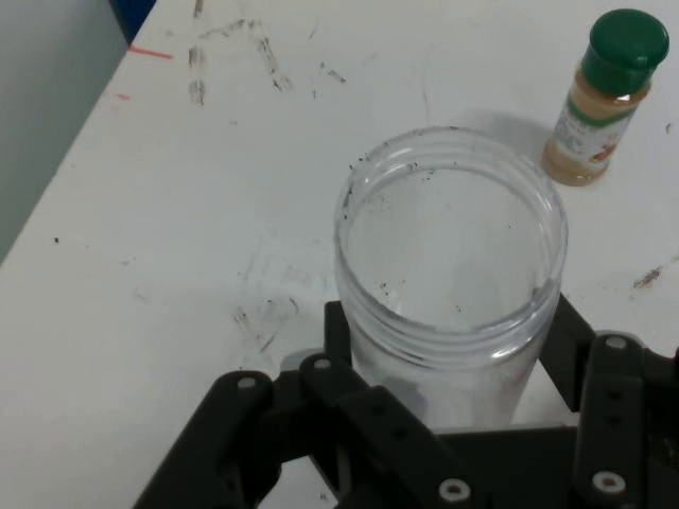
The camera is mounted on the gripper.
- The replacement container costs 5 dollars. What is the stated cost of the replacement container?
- The replacement container costs 5 dollars.
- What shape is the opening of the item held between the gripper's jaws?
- The opening is round.
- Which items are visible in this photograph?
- A clear open jar, a small bottle with a green cap, a white surface and a black gripper are visible.
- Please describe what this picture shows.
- The picture shows a black gripper around a clear, open-topped jar above a marked white surface, with a small green-capped bottle standing nearby.
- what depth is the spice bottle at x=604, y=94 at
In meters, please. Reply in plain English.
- Roughly 0.313 metres.
